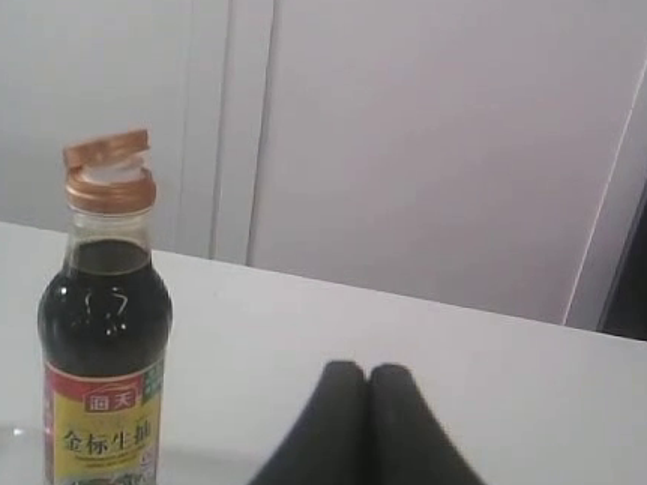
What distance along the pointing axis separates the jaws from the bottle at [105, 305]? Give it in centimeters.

approx. 22.8 centimeters

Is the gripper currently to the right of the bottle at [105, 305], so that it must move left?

yes

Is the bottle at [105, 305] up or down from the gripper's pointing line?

down

